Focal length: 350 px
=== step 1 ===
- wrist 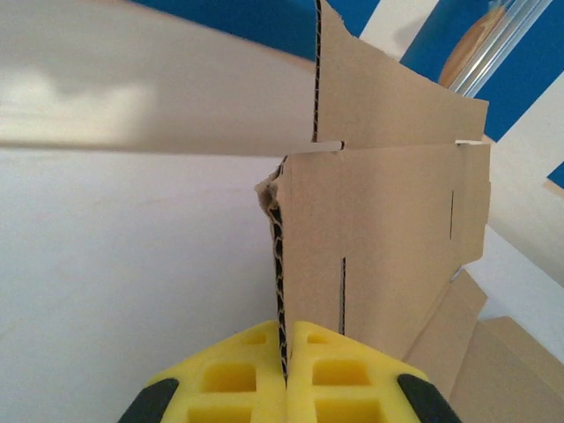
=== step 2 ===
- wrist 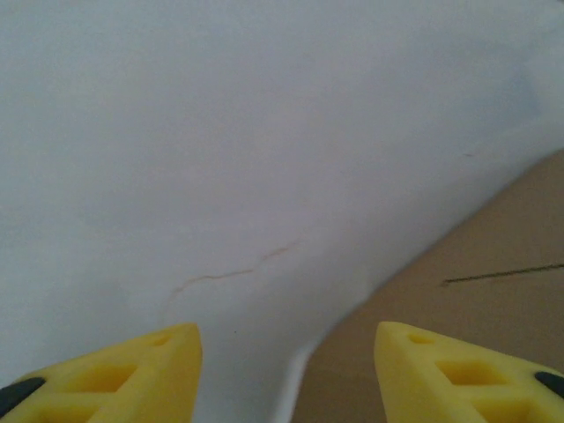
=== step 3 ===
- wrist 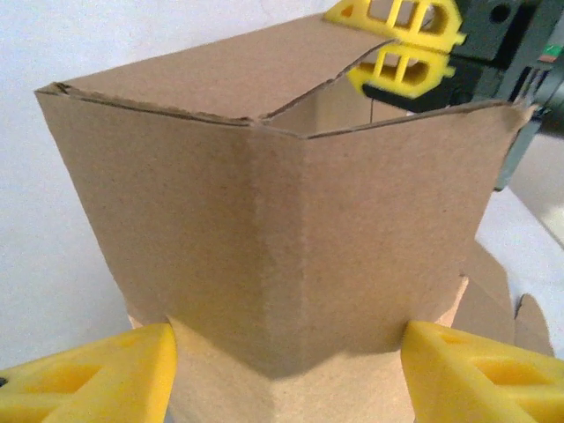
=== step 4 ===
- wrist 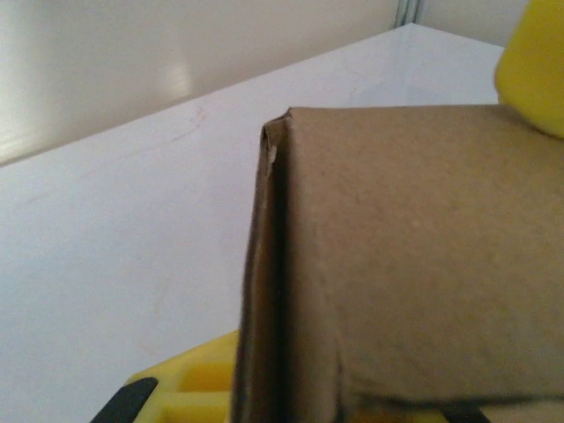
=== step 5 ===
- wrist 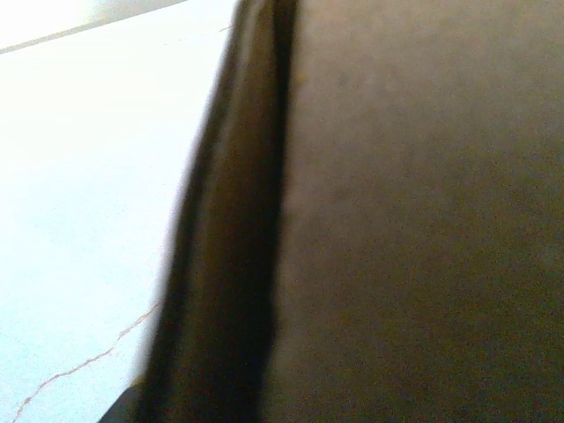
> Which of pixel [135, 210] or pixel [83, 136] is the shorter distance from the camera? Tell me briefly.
That would be pixel [135, 210].
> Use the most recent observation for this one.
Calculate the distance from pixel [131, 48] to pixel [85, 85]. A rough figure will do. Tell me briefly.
5 centimetres
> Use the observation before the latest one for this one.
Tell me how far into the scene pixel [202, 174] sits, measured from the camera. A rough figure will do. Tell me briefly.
Roughly 31 centimetres.
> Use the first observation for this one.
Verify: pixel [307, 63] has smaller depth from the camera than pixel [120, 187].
No.
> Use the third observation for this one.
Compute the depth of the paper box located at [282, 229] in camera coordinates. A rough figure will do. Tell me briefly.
It's 5 centimetres away.
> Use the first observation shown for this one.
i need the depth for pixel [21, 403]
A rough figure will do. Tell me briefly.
16 centimetres.
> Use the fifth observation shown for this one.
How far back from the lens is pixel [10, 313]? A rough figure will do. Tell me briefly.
Looks like 18 centimetres.
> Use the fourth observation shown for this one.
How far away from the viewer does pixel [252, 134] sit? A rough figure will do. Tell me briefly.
It's 36 centimetres away.
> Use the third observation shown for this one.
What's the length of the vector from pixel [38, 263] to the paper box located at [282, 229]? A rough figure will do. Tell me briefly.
That's roughly 17 centimetres.
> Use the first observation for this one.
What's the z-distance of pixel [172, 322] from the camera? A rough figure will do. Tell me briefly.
Looks like 22 centimetres.
